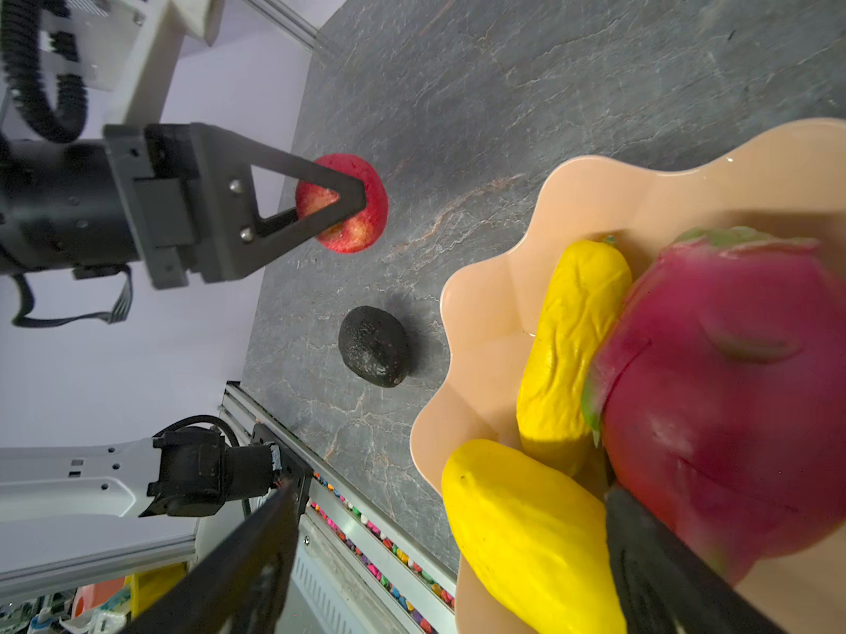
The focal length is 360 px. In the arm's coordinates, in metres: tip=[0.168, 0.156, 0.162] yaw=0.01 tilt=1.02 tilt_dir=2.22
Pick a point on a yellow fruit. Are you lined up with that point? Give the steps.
Yellow fruit: pixel (527, 520)
Where the gripper would land if it went straight down: (635, 458)
Offset right in the image ≈ -0.015 m
Offset up in the image ≈ -0.015 m
Image right, in the arm's axes = (cos(yaw), sin(yaw)) = (cos(0.01), sin(0.01)) = (1.000, 0.010)
Image up, in the arm's axes = (-sin(yaw), cos(yaw)) = (-0.010, 1.000)
Move = offset right × image right + offset up × image up = -0.015 × (1.000, 0.010) + (-0.015) × (-0.010, 1.000) = (-0.015, -0.015) m
Goal = tip + move = (0.168, 0.156) + (-0.015, -0.015) = (0.153, 0.141) m
Distance to move = √((-0.015)² + (-0.015)²) = 0.021 m
Lined up (within 0.02 m)? 0.021 ≥ 0.02, so no
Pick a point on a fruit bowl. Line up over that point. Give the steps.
Fruit bowl: pixel (816, 179)
Where the gripper would land if it went straight down: (635, 458)
Offset right in the image ≈ 0.092 m
Offset up in the image ≈ 0.097 m
Image right, in the arm's axes = (cos(yaw), sin(yaw)) = (cos(0.01), sin(0.01)) = (1.000, 0.010)
Image up, in the arm's axes = (-sin(yaw), cos(yaw)) = (-0.010, 1.000)
Move = offset right × image right + offset up × image up = 0.092 × (1.000, 0.010) + 0.097 × (-0.010, 1.000) = (0.091, 0.098) m
Goal = tip + move = (0.168, 0.156) + (0.091, 0.098) = (0.259, 0.254) m
Distance to move = √(0.091² + 0.098²) = 0.134 m
Already lined up (within 0.02 m)? 0.134 ≥ 0.02, so no
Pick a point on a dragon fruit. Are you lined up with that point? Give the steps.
Dragon fruit: pixel (735, 397)
Where the gripper would land if it went straight down: (635, 458)
Offset right in the image ≈ 0.059 m
Offset up in the image ≈ 0.027 m
Image right, in the arm's axes = (cos(yaw), sin(yaw)) = (cos(0.01), sin(0.01)) = (1.000, 0.010)
Image up, in the arm's axes = (-sin(yaw), cos(yaw)) = (-0.010, 1.000)
Move = offset right × image right + offset up × image up = 0.059 × (1.000, 0.010) + 0.027 × (-0.010, 1.000) = (0.059, 0.028) m
Goal = tip + move = (0.168, 0.156) + (0.059, 0.028) = (0.227, 0.184) m
Distance to move = √(0.059² + 0.028²) = 0.065 m
Lined up (within 0.02 m)? 0.065 ≥ 0.02, so no
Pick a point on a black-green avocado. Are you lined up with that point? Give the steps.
Black-green avocado: pixel (372, 335)
Where the gripper would land if it went straight down: (635, 458)
Offset right in the image ≈ -0.196 m
Offset up in the image ≈ 0.088 m
Image right, in the arm's axes = (cos(yaw), sin(yaw)) = (cos(0.01), sin(0.01)) = (1.000, 0.010)
Image up, in the arm's axes = (-sin(yaw), cos(yaw)) = (-0.010, 1.000)
Move = offset right × image right + offset up × image up = -0.196 × (1.000, 0.010) + 0.088 × (-0.010, 1.000) = (-0.197, 0.086) m
Goal = tip + move = (0.168, 0.156) + (-0.197, 0.086) = (-0.029, 0.242) m
Distance to move = √((-0.197)² + 0.086²) = 0.215 m
Lined up (within 0.02 m)? 0.215 ≥ 0.02, so no
